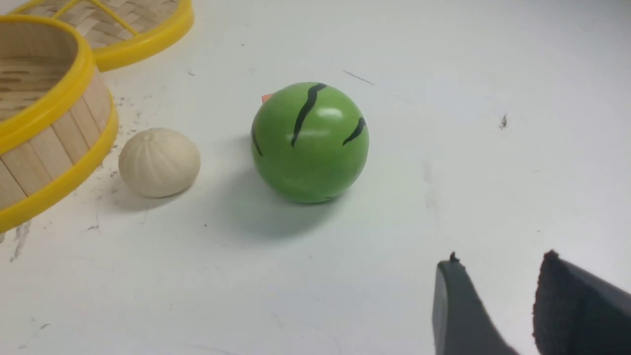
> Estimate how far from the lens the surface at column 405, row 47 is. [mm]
It's roughly 433 millimetres from the lens.
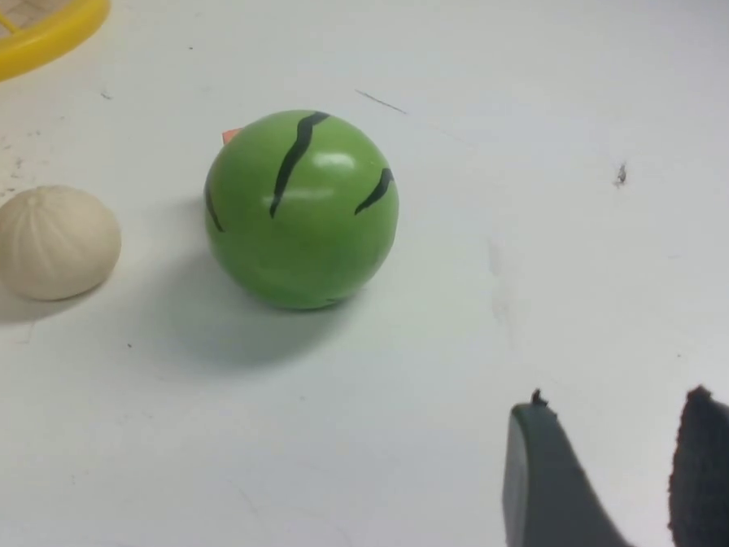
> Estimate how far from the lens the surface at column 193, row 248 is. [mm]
It's roughly 320 millimetres from the lens.
